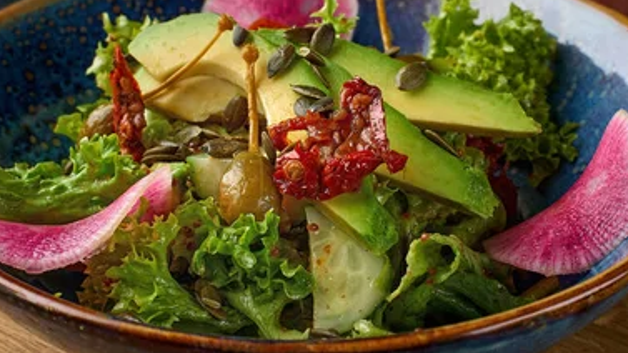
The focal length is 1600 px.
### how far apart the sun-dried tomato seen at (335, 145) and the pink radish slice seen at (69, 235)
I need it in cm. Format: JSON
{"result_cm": 7.6}

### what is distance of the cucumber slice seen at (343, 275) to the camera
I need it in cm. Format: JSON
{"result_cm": 40.7}

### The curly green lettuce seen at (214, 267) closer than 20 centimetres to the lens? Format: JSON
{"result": false}

